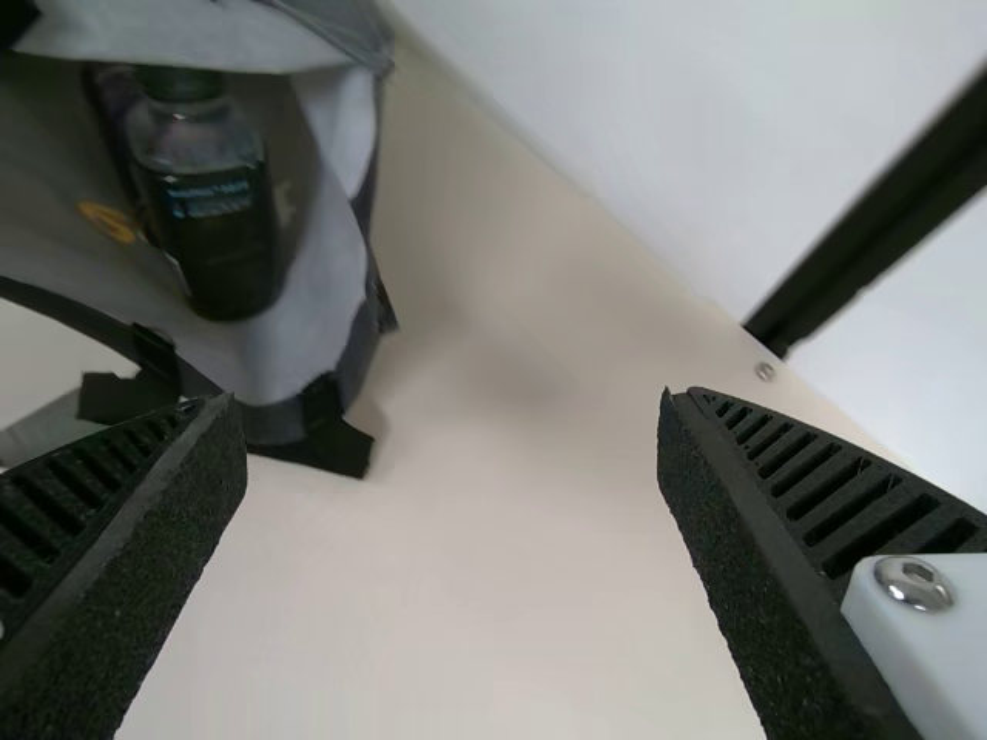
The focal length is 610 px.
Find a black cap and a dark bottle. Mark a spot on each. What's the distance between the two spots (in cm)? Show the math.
Black cap: at (165, 84), depth: about 28.3 cm
Dark bottle: at (201, 162), depth: about 31.0 cm
Gap in the image plane: about 2.8 cm
Depth gap = 31.0 - 28.3 = 2.7 cm
Straight-line distance = sqrt(gap in the image plane^2 + depth gap^2) = sqrt(2.8^2 + 2.7^2) = 3.9 cm
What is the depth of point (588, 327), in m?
0.439
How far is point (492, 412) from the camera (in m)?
0.401
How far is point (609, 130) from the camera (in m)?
0.440
